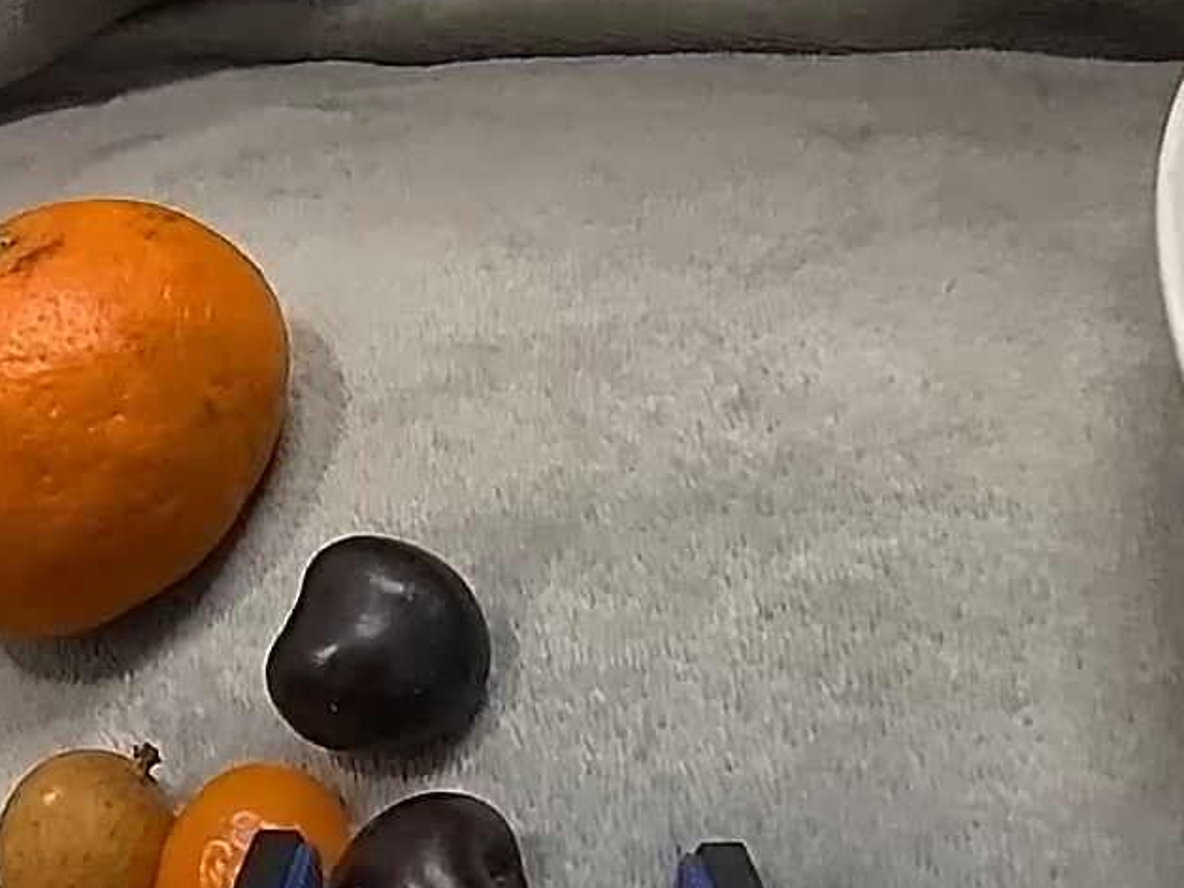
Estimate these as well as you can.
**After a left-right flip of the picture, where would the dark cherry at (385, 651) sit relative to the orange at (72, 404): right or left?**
left

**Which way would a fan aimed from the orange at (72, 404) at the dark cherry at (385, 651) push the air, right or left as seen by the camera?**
right

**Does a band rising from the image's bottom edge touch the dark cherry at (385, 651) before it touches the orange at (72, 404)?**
yes

